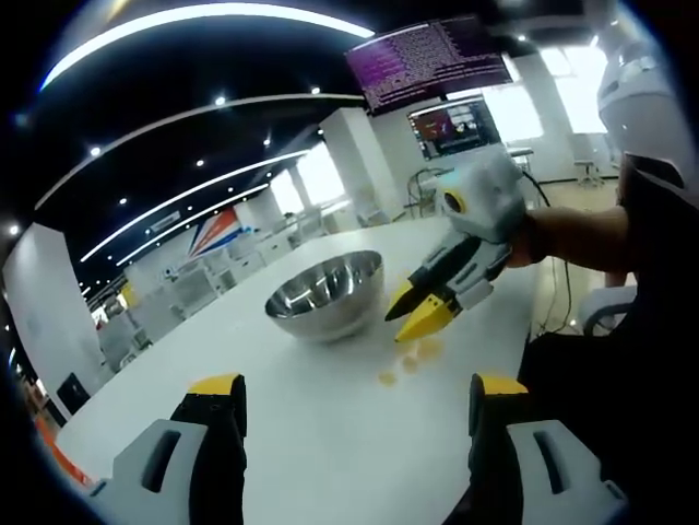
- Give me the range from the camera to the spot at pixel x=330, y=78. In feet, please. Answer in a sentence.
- The camera is separated from the spot at pixel x=330, y=78 by 8.9 feet.
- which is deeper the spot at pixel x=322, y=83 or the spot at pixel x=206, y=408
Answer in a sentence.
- Of the spot at pixel x=322, y=83 and the spot at pixel x=206, y=408, the one with the larger depth is the spot at pixel x=322, y=83.
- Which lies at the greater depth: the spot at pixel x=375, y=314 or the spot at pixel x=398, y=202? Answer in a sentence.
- In terms of distance to the camera, between the spot at pixel x=375, y=314 and the spot at pixel x=398, y=202 the larger belongs to the spot at pixel x=398, y=202.
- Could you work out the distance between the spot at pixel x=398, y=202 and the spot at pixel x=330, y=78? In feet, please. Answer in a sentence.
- As the crow flies, the spot at pixel x=398, y=202 to the spot at pixel x=330, y=78 is 8.7 feet.
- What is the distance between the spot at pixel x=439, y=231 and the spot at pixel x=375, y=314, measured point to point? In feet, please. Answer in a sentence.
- Measured in 3D, the distance from the spot at pixel x=439, y=231 to the spot at pixel x=375, y=314 is 1.3 feet.
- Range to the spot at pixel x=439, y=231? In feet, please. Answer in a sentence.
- Along the camera's viewing axis, the spot at pixel x=439, y=231 is 2.1 feet out.
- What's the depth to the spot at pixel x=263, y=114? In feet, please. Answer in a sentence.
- Looking through the camera, the spot at pixel x=263, y=114 is about 9.8 feet away.
